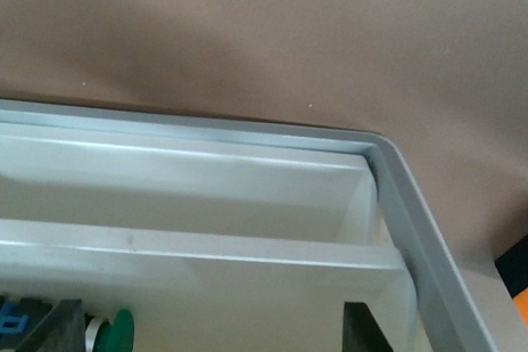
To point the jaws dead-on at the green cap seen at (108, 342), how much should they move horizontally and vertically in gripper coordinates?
left 5.1 cm, down 2.4 cm
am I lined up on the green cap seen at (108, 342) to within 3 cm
no
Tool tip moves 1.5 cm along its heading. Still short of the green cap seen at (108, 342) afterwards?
yes
